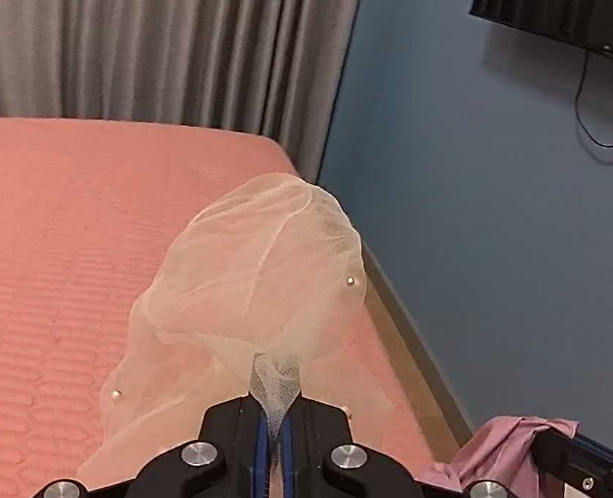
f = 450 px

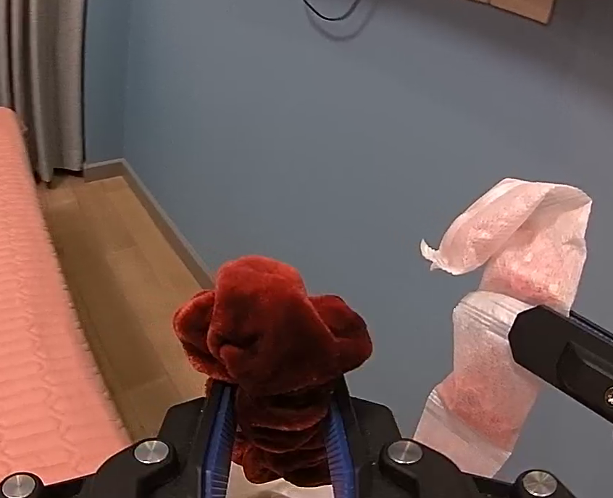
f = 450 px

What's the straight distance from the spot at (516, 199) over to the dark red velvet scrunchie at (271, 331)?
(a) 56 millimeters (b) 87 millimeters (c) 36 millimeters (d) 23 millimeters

b

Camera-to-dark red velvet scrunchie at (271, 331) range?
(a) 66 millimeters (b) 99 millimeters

b

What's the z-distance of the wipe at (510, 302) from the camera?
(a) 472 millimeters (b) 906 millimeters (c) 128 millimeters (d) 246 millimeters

c

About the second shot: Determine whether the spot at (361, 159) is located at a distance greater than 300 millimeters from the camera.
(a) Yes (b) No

a

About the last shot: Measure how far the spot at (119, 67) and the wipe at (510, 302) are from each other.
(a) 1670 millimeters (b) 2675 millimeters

a

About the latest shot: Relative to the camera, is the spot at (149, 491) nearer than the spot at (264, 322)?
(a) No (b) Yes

b

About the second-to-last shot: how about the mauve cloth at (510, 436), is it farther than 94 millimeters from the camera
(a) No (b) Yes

b

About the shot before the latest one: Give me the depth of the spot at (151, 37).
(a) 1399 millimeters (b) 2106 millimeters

a

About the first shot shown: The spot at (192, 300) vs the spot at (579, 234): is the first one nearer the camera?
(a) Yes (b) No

a

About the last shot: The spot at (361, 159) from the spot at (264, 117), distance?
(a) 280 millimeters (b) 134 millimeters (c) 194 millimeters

a

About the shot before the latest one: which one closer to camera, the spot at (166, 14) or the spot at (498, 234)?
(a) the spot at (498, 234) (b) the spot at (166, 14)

a

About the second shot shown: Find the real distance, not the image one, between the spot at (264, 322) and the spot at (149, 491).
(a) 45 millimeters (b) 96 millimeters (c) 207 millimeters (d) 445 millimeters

a

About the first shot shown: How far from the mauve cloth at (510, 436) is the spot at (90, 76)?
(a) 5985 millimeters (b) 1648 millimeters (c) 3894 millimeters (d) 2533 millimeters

b

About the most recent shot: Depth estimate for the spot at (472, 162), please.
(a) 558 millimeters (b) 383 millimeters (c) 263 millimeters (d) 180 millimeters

a

